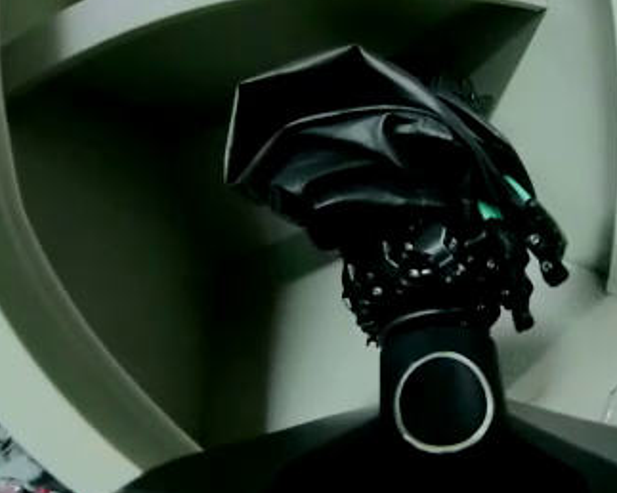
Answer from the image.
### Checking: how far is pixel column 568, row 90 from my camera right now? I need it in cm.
11.7 cm.

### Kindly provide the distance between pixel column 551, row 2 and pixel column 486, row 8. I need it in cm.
4.2 cm.

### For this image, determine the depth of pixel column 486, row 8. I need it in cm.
12.6 cm.

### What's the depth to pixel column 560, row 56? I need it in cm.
11.1 cm.

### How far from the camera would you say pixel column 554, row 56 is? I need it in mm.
114 mm.

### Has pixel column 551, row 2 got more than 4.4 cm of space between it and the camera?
Yes.

